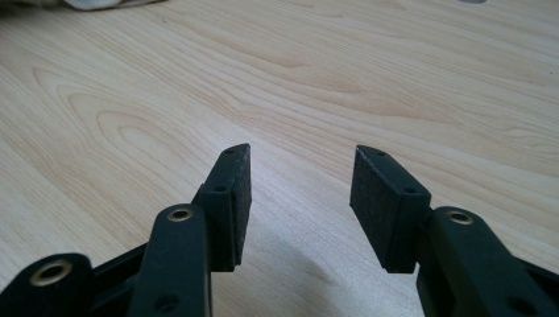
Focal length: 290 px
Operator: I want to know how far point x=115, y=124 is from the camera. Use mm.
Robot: About 174 millimetres from the camera.
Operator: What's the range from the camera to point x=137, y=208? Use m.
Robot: Looks like 0.140 metres.
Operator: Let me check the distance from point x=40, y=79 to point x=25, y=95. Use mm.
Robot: Roughly 17 millimetres in a straight line.
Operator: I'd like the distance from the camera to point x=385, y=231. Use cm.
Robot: About 7.9 centimetres from the camera.
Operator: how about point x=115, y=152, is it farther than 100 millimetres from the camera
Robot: Yes
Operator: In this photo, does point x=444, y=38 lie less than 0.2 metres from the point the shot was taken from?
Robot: No
